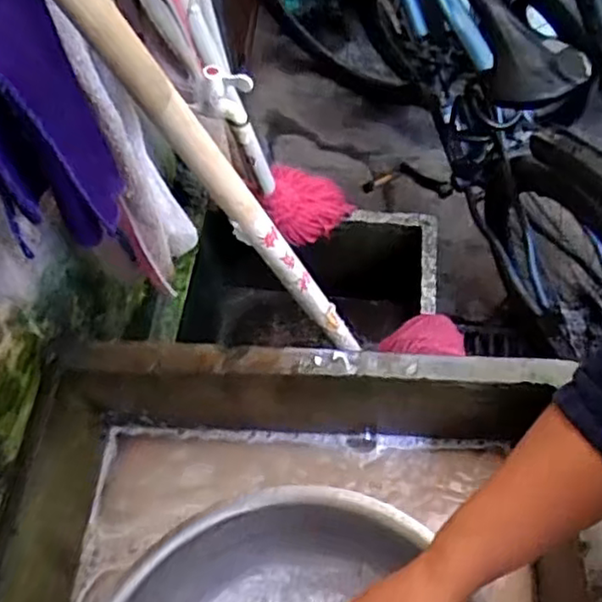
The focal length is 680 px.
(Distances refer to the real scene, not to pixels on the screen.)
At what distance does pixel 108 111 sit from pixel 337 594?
0.525 meters

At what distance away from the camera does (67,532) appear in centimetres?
76.0

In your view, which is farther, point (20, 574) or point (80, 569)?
point (80, 569)

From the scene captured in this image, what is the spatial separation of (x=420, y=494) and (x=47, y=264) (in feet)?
1.624

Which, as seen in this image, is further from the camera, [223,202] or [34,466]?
[34,466]

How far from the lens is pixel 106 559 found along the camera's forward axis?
789mm

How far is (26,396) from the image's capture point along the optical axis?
27.77 inches

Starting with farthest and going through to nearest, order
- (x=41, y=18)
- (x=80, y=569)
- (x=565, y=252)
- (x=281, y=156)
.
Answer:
1. (x=281, y=156)
2. (x=565, y=252)
3. (x=80, y=569)
4. (x=41, y=18)

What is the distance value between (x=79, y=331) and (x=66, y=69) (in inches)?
16.58

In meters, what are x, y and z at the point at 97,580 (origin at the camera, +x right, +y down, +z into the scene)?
(-0.222, 0.312, 0.776)

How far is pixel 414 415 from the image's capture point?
78.8cm

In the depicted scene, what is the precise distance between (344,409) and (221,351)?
158 millimetres

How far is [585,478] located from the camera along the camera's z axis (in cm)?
38.9

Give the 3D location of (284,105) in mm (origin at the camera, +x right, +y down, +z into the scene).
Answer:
(-34, -517, 1857)

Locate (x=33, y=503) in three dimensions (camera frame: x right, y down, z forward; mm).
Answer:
(-263, 205, 712)

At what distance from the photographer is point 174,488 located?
0.837 meters

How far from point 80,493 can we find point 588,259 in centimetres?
96.0

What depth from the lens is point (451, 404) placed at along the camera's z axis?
75.2 centimetres

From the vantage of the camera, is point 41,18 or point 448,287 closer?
point 41,18

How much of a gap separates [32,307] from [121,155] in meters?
0.191

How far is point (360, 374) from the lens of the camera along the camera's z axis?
2.371ft

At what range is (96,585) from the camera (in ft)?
2.535

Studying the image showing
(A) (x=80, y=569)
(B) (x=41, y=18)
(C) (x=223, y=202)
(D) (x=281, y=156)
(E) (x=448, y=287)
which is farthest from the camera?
(D) (x=281, y=156)
